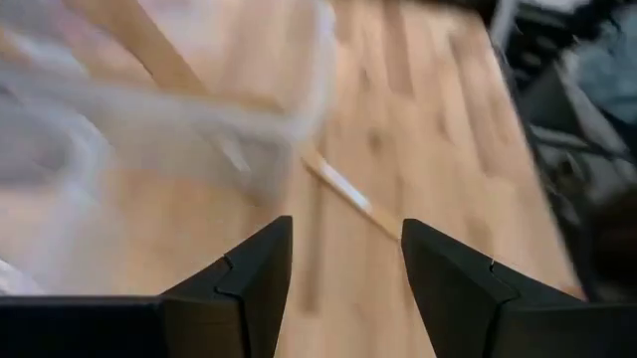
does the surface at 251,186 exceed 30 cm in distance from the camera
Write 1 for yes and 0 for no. 1
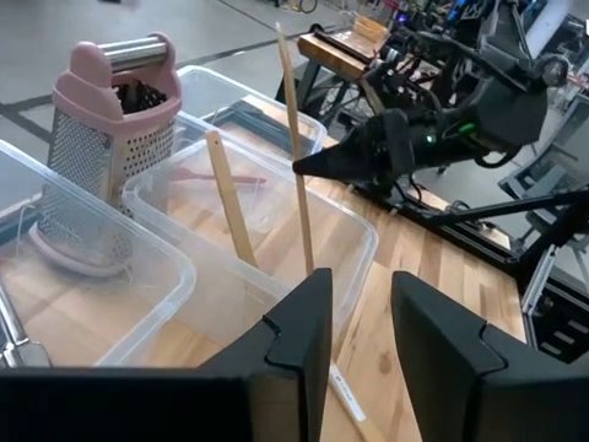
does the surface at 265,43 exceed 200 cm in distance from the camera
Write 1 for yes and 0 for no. 1
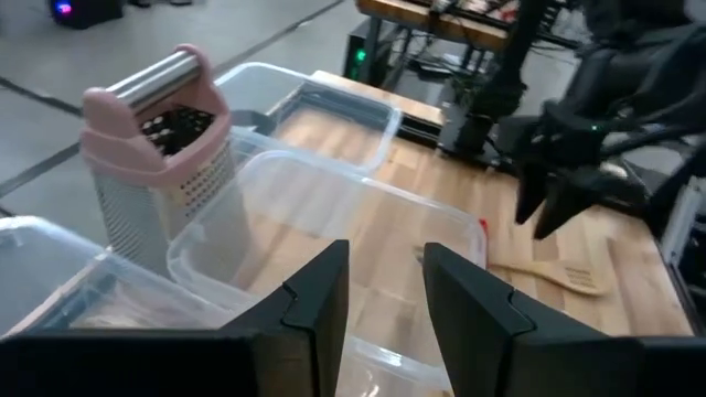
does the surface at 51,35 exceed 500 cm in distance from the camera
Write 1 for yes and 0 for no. 0
